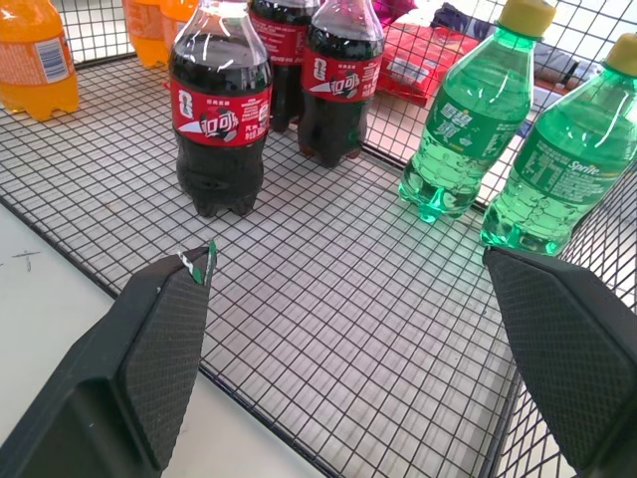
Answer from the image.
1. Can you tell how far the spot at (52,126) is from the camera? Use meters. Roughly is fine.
about 0.34 meters
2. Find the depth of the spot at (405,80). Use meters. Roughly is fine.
about 0.48 meters
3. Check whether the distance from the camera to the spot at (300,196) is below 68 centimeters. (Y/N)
Y
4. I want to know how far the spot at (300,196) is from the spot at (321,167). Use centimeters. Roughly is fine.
about 5 centimeters
